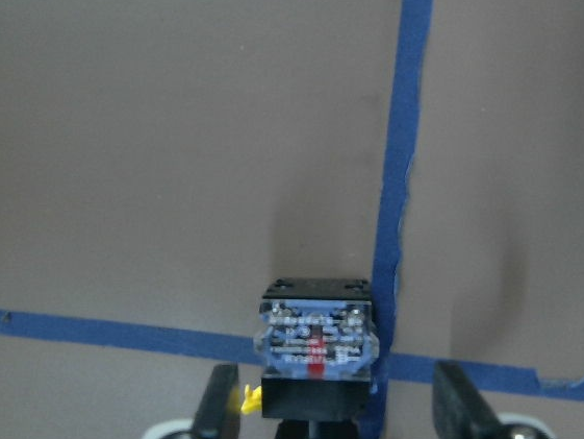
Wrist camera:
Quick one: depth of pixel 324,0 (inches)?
The depth is 6.2in.
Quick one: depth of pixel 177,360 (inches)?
The depth is 7.0in.
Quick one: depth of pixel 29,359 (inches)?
The depth is 7.2in.
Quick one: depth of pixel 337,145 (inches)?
The depth is 6.4in.
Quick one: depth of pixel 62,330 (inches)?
The depth is 7.1in.
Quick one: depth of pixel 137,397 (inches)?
The depth is 7.1in.
